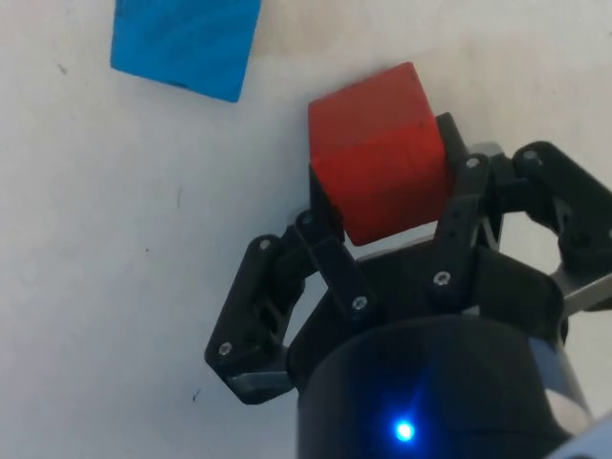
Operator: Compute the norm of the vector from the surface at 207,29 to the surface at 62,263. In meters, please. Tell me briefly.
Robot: 0.194 m or so.
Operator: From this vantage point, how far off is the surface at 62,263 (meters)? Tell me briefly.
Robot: About 0.343 m from the camera.
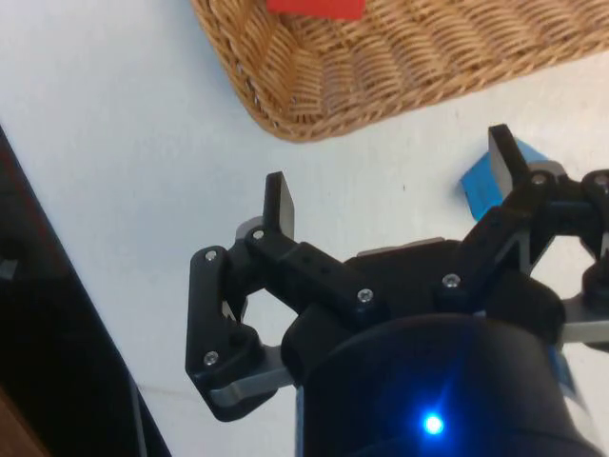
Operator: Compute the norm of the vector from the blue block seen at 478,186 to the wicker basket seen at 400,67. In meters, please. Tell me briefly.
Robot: 0.118 m or so.
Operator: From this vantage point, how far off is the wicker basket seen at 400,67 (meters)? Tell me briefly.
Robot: About 0.341 m from the camera.
